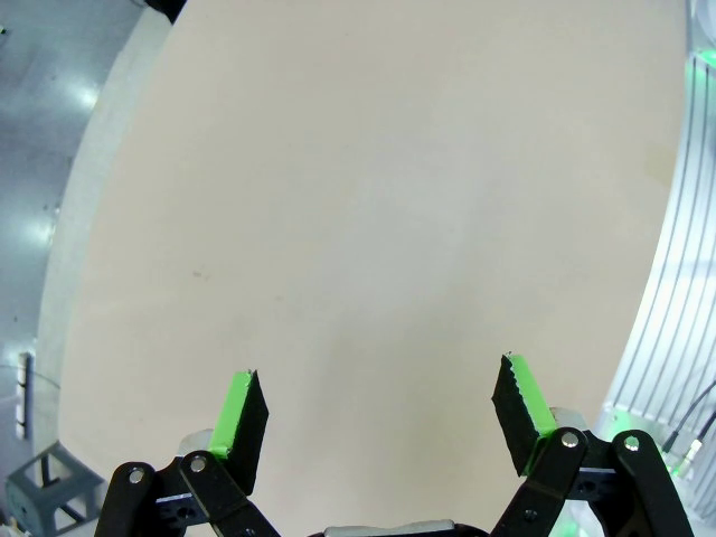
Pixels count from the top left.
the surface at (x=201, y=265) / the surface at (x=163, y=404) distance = 0.167 m
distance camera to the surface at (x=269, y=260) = 0.388 m
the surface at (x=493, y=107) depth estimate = 0.356 m
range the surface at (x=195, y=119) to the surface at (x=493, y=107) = 0.313 m
